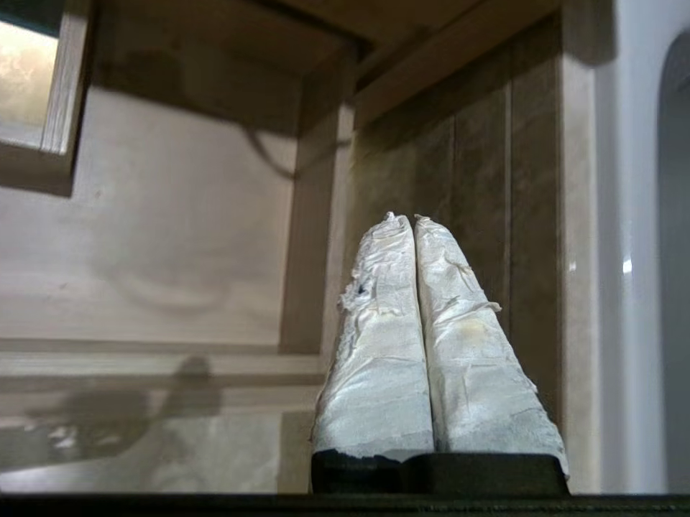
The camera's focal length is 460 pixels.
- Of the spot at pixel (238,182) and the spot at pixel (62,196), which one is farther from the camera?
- the spot at pixel (238,182)
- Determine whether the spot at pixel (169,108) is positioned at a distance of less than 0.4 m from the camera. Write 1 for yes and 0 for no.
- 0
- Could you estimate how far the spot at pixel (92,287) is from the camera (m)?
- 0.500 m
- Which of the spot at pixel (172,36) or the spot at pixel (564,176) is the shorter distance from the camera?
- the spot at pixel (564,176)
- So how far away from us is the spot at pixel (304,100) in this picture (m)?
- 0.619 m
